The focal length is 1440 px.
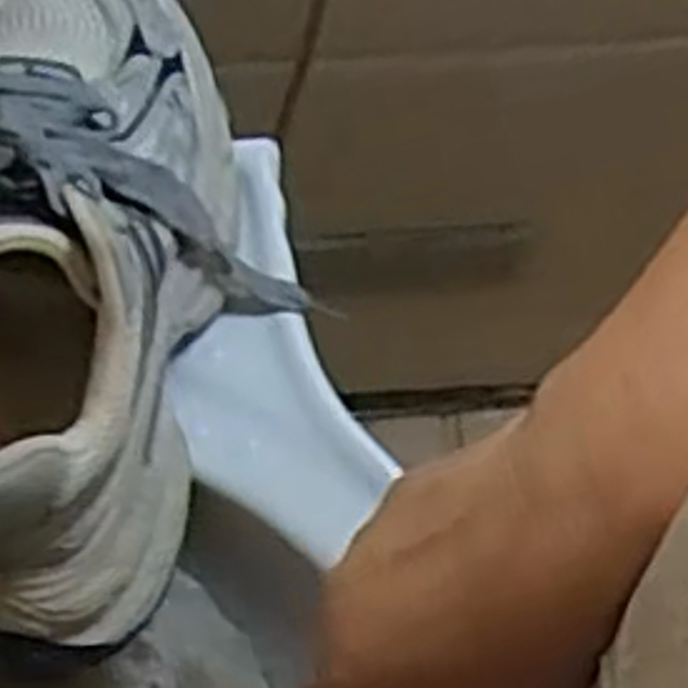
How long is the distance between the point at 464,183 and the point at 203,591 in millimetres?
475

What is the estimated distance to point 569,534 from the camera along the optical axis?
33.0 cm

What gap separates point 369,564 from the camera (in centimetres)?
36.9

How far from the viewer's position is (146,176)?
1.599ft

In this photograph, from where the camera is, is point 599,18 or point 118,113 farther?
point 599,18

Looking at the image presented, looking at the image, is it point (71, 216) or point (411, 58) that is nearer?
point (71, 216)

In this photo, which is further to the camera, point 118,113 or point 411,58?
point 411,58

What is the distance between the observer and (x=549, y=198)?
3.246 ft

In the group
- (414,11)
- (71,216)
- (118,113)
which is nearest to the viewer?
(71,216)

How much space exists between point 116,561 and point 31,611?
0.127 ft

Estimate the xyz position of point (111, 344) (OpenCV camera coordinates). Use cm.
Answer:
(-7.2, 0.0, 44.4)

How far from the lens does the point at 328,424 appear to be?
545 mm

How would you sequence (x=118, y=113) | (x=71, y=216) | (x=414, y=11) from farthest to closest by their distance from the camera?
(x=414, y=11), (x=118, y=113), (x=71, y=216)

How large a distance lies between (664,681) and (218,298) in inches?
11.74

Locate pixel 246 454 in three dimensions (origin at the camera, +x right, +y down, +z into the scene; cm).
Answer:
(-3.7, 4.1, 53.6)

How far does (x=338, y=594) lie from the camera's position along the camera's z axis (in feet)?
1.21

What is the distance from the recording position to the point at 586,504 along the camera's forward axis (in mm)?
328

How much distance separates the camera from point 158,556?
50.6 centimetres

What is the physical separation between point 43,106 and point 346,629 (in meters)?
0.21

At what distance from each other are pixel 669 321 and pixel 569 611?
71 millimetres

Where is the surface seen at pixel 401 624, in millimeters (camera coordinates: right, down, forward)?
(14, 69, 352)

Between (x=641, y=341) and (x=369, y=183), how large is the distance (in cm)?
62.2

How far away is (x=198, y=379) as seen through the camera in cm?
54.4
